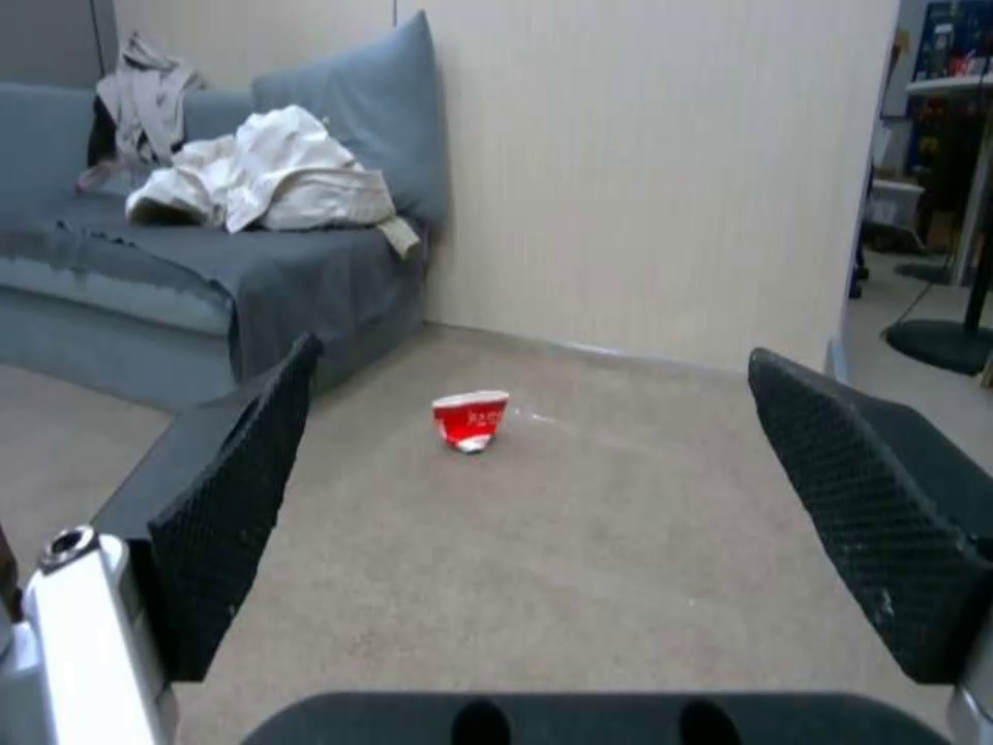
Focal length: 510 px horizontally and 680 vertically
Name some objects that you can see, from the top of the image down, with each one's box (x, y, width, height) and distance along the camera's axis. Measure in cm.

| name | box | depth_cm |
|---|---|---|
| blue-gray cushion | [252, 12, 196, 216] | 143.1 |
| blue-gray sofa | [0, 14, 448, 397] | 114.6 |
| light gray garment | [97, 33, 107, 130] | 171.7 |
| blue-gray cushion | [0, 83, 94, 141] | 166.2 |
| blue-gray cushion | [184, 91, 68, 51] | 165.3 |
| white cloth | [126, 106, 293, 151] | 123.4 |
| dark gray blanket | [0, 195, 423, 186] | 118.1 |
| black round stand base | [894, 262, 81, 25] | 239.0 |
| black round stand base | [884, 320, 109, 55] | 153.0 |
| red crumpled cup | [432, 390, 77, 63] | 103.4 |

